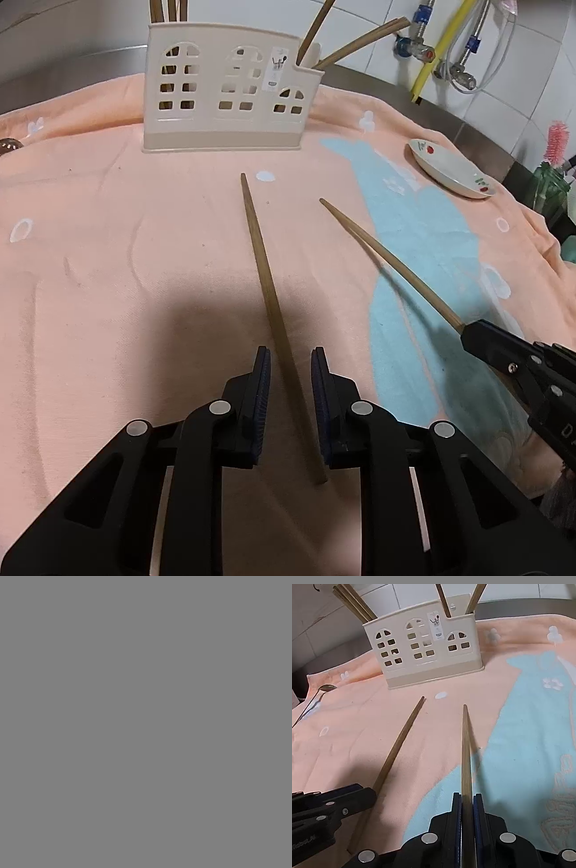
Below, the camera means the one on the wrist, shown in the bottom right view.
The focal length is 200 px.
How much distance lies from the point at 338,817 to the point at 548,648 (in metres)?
0.460

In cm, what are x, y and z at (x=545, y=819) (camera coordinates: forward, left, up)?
(12.1, -8.1, -6.8)

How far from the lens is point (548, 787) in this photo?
141 millimetres

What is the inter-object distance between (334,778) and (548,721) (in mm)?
269

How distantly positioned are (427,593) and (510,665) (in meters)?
0.266

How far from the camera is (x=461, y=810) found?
0.099m

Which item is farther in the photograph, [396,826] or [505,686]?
[505,686]

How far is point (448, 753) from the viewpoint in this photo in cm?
20.8

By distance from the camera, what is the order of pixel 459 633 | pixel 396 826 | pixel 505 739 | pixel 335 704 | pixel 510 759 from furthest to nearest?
pixel 335 704
pixel 459 633
pixel 505 739
pixel 510 759
pixel 396 826

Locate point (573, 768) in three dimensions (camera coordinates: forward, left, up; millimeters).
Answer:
(144, -122, -35)

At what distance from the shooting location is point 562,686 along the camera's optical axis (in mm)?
248

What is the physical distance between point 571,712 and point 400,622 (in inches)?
11.43

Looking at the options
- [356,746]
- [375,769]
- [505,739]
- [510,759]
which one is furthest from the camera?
[356,746]

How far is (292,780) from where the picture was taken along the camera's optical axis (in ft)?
0.855

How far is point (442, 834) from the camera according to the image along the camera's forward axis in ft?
0.256

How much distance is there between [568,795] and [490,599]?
1.419 ft

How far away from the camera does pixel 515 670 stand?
0.320 metres

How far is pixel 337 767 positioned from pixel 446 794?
6.41 inches

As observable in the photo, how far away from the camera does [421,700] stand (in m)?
0.309

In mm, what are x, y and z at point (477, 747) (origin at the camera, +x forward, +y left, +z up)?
(203, -44, -22)

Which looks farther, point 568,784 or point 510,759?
point 510,759

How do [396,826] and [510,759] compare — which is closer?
[396,826]

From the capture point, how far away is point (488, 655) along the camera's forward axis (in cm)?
40.0
